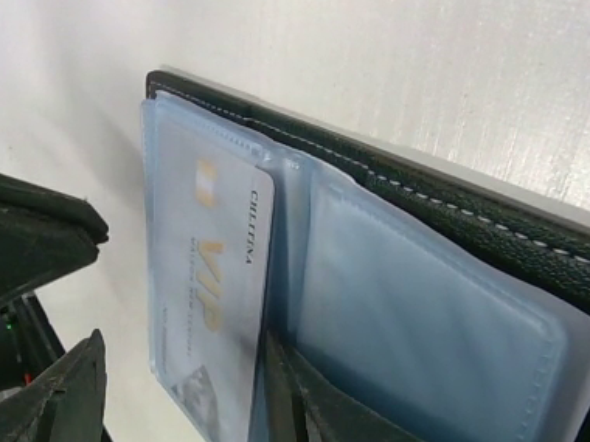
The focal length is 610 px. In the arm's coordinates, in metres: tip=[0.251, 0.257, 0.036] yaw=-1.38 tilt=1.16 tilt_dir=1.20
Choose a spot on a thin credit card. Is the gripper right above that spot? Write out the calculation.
Thin credit card: pixel (210, 207)
Going straight down, the gripper lands at: (231, 340)
Offset right in the picture ≈ -0.009 m
Offset up in the picture ≈ 0.033 m
Picture right, in the arm's axes = (cos(yaw), sin(yaw)) = (cos(-1.38), sin(-1.38)) = (0.190, -0.982)
Picture up, in the arm's axes = (-sin(yaw), cos(yaw)) = (0.982, 0.190)
Move = offset right × picture right + offset up × picture up = -0.009 × (0.190, -0.982) + 0.033 × (0.982, 0.190) = (0.031, 0.015) m
Goal = tip + move = (0.251, 0.257) + (0.031, 0.015) = (0.282, 0.272) m
Distance to move = √(0.031² + 0.015²) = 0.034 m
Lined up (within 0.02 m)? 0.034 ≥ 0.02, so no
